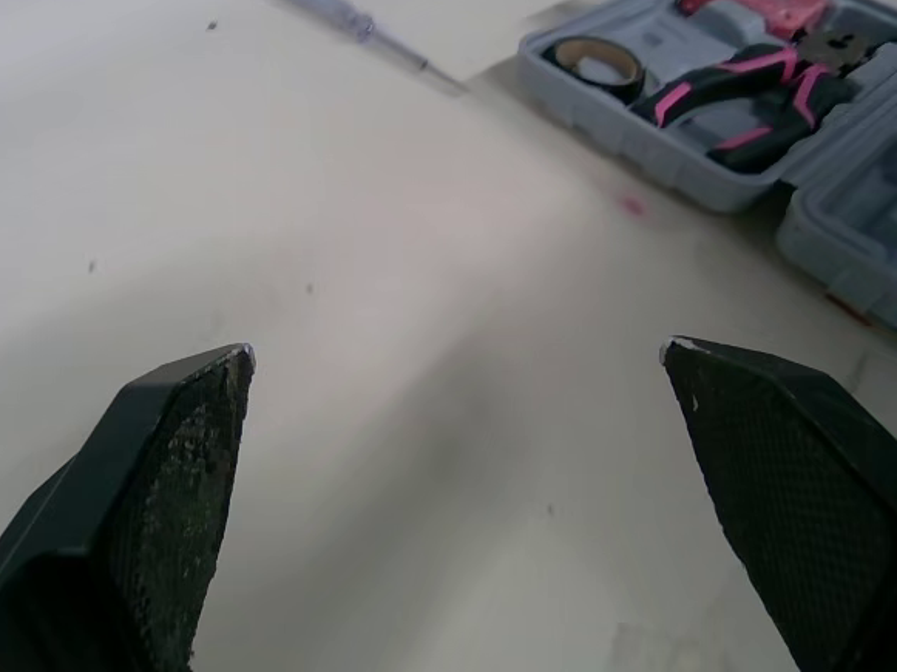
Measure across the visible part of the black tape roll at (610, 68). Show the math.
True size ≈ 4.0 cm
Edges: (558, 41), (642, 85)
Size in pixels = √((642 - 558)² + (85 - 41)²) = 95 px
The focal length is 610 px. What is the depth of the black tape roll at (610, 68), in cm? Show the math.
Depth = focal length × true size / size in pixels = 610 × 4.0 / 95 = 25.7 cm
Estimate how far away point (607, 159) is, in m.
0.219
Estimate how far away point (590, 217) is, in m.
0.200
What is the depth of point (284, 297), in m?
0.170
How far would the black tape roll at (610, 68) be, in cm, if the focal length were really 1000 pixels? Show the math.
Depth = focal length × true size / size in pixels = 1000 × 4.0 / 95 = 42.1 cm
